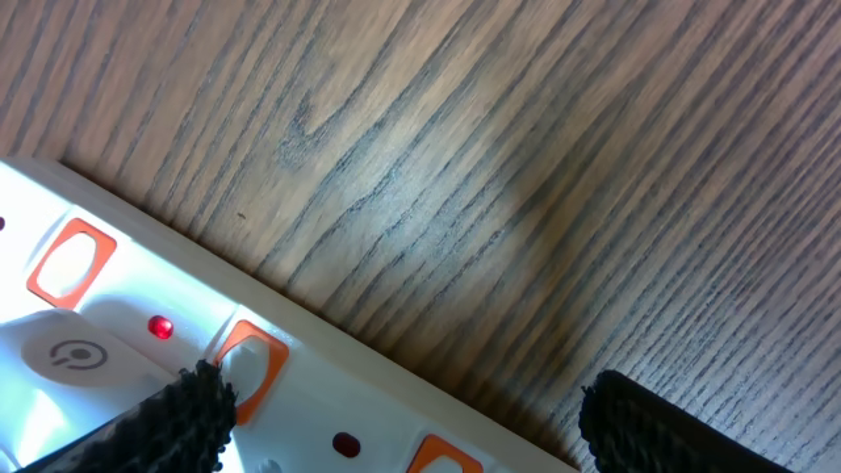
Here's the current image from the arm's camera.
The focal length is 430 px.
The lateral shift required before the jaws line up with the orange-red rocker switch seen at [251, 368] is 4 cm to the left.
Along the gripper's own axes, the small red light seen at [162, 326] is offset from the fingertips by 6 cm to the left, 1 cm up and 1 cm forward.
